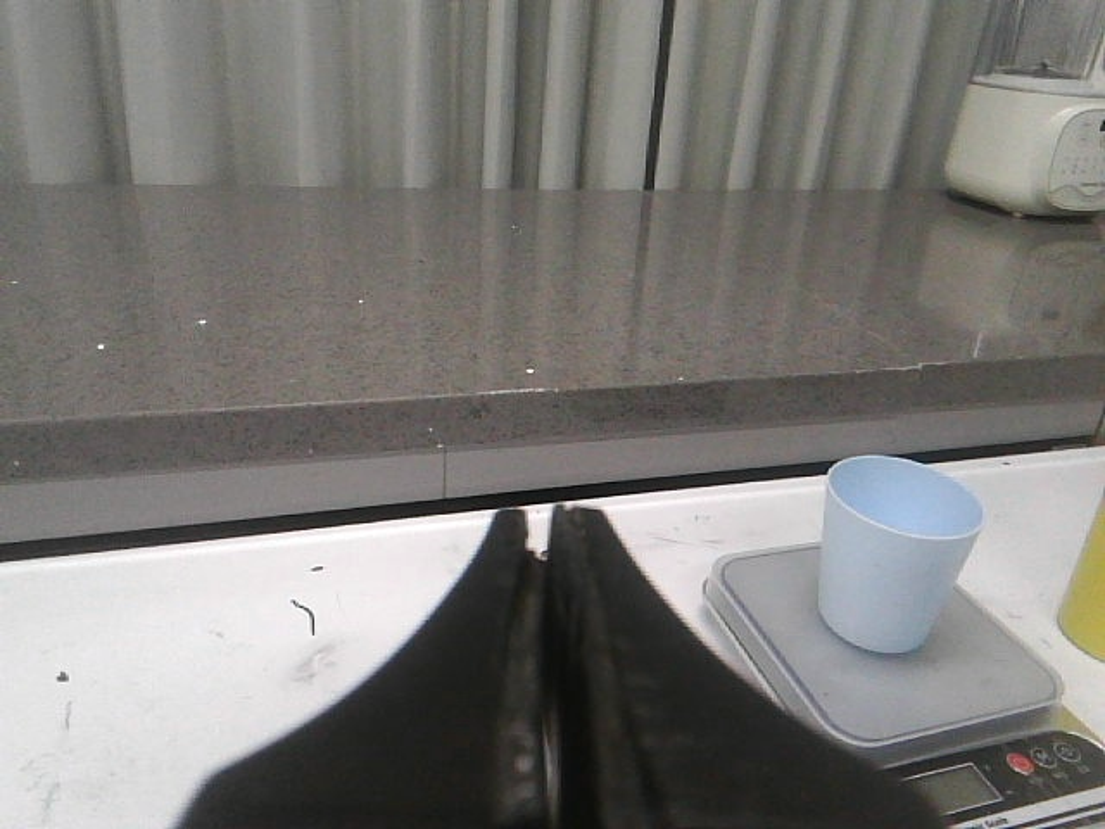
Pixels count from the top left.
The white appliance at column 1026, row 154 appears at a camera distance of 112.6 cm.
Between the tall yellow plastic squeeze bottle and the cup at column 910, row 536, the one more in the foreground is the cup.
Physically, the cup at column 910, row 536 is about 9.9 cm in length.
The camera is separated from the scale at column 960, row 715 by 41.4 cm.
